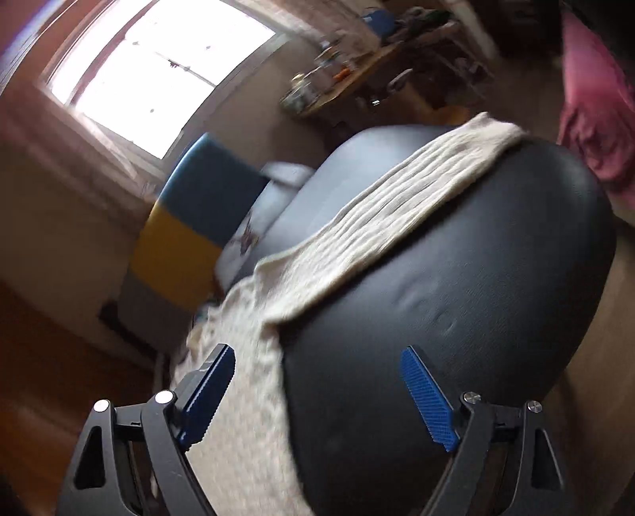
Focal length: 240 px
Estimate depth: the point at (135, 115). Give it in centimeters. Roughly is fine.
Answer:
I'd say 87 centimeters.
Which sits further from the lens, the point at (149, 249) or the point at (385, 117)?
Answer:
The point at (149, 249) is further away.
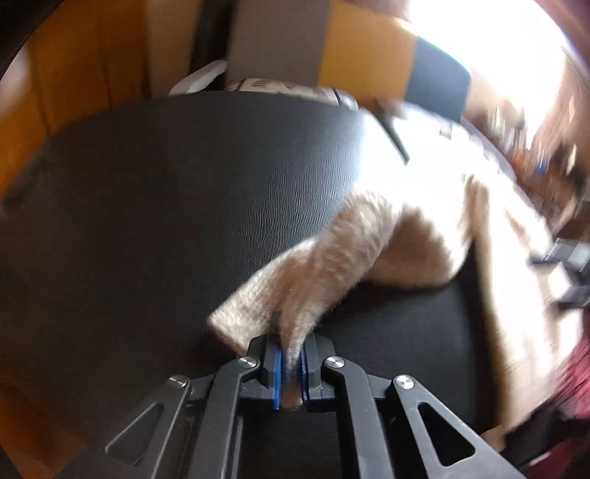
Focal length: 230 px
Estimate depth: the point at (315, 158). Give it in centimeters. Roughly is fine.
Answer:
I'd say 23 centimeters.
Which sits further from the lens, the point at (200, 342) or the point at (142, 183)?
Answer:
The point at (142, 183) is further away.
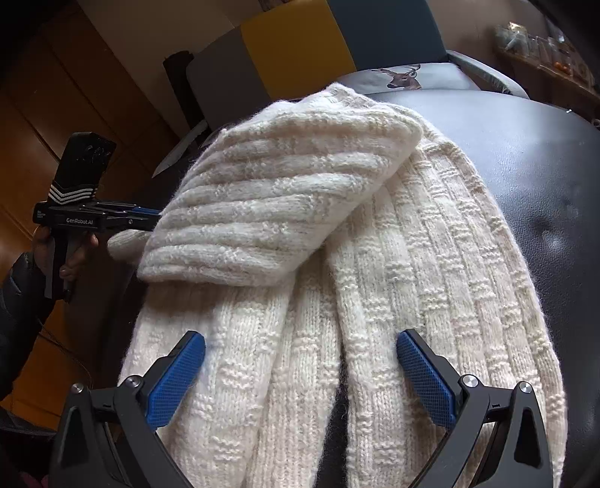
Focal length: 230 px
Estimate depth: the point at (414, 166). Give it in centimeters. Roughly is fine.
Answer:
I'd say 16 centimeters.
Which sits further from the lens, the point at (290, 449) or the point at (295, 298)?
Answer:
The point at (295, 298) is further away.
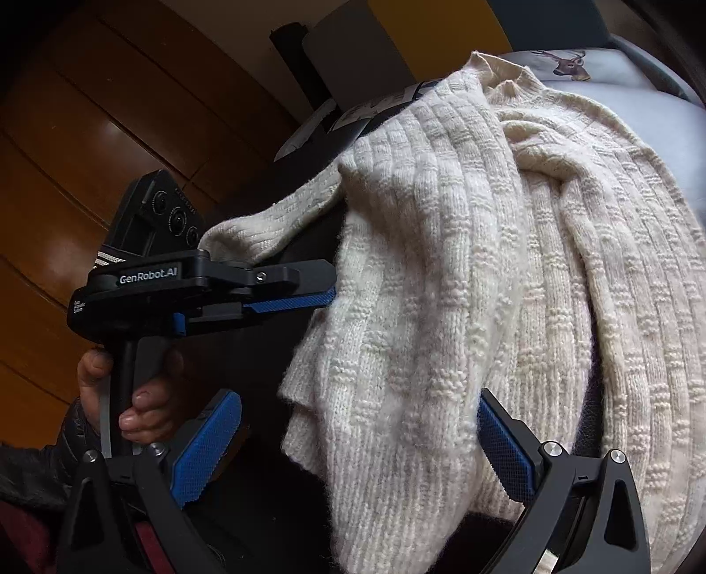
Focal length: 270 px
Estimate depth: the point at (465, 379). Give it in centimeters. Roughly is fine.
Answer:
I'd say 10 centimeters.
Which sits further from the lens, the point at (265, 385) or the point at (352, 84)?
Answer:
The point at (352, 84) is further away.
